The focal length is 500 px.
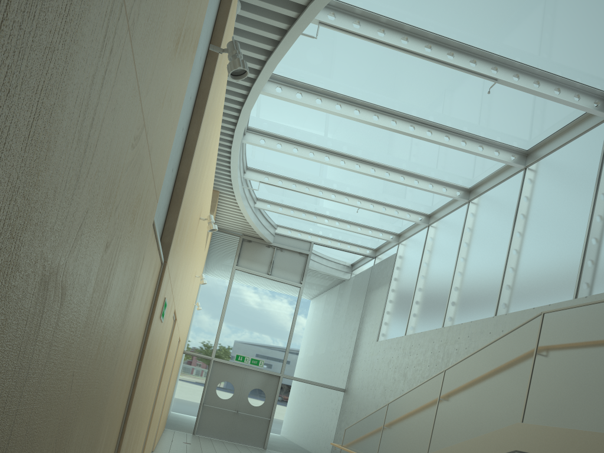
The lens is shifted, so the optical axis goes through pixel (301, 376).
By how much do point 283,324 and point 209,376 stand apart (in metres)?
2.53

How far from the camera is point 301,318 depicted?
14325 mm

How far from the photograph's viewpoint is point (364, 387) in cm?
1302

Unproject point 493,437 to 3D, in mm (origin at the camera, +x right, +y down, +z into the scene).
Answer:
(1798, 570, 4694)

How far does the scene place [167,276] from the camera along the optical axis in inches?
131

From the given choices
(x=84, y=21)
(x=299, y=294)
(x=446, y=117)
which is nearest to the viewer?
(x=84, y=21)

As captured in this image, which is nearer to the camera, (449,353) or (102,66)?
(102,66)

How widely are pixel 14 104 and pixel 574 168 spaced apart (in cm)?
801

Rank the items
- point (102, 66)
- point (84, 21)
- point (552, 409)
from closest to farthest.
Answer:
point (84, 21), point (102, 66), point (552, 409)

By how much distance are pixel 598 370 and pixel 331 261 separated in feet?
37.4

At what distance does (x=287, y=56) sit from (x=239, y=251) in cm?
741

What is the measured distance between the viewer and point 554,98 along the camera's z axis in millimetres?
6334

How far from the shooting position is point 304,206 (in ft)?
40.4

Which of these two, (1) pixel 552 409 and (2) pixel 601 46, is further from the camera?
(2) pixel 601 46

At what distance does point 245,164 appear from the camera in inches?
405

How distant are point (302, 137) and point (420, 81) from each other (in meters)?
2.62

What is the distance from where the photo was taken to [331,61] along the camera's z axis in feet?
21.8

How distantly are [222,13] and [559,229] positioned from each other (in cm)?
560

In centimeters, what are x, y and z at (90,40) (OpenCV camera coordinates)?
(-36, -57, 85)

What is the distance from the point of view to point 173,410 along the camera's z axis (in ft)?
44.3

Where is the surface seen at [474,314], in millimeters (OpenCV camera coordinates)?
(2984, -1069, 8666)

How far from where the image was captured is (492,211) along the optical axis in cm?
891

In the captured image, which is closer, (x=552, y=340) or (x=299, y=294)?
(x=552, y=340)
